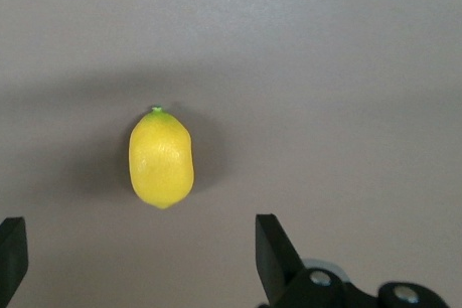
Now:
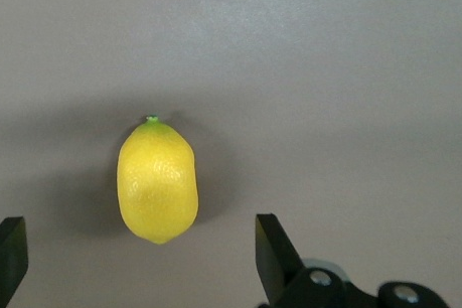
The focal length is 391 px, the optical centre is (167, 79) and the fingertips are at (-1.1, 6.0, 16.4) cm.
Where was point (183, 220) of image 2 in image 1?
[182, 190]
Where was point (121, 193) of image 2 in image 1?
[132, 168]
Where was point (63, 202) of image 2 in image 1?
[83, 168]
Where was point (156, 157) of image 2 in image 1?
[160, 140]
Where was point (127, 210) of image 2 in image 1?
[137, 182]
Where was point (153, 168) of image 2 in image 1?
[157, 149]
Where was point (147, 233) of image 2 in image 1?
[153, 200]
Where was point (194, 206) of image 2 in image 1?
[191, 179]
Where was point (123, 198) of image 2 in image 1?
[133, 172]
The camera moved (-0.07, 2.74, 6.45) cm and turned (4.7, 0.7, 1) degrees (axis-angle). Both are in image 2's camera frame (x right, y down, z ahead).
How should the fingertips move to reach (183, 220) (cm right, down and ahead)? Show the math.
Same point in image 1: (182, 190)
Lens distortion: small
With the camera's turn undone = (182, 190) rotated by (-4.7, -0.7, -1) degrees = (180, 225)
Parallax in y = 225 - 220 = 5 px, too small to triangulate
Estimated depth ≈ 27.1 cm
Right of the camera = (x - centre x) × depth / focal length = (183 - 167) × 27.1 / 391 = 1.1 cm
Down from the camera = (y - centre y) × depth / focal length = (220 - 79) × 27.1 / 391 = 9.8 cm
From the fingertips = (right, down, depth) - fingertips = (1.1, 9.8, 27.1) - (-1.1, 6.0, 16.4) = (2.2, 3.8, 10.7) cm
Between the fingers? no
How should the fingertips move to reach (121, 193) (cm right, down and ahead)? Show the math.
Same point in image 1: (132, 168)
Lens distortion: small
With the camera's turn undone = (132, 168) rotated by (-4.7, -0.7, -1) degrees = (128, 203)
Parallax in y = 203 - 193 = 10 px
Pixels from centre = 203 - 79 = 124 px
Depth = (focal length × move down - pixels from centre × move ahead) / parallax = (391 × 2.74 - 124 × 6.45) / 10 = (1071.34 - 799.8) / 10 = 271.54 / 10 = 27.2 cm
Right of the camera = (x - centre x) × depth / focal length = (121 - 167) × 27.2 / 391 = -3.2 cm
Down from the camera = (y - centre y) × depth / focal length = (193 - 79) × 27.2 / 391 = 7.9 cm
From the fingertips = (right, down, depth) - fingertips = (-3.2, 7.9, 27.2) - (-1.1, 6.0, 16.4) = (-2.1, 1.9, 10.8) cm
Between the fingers? no
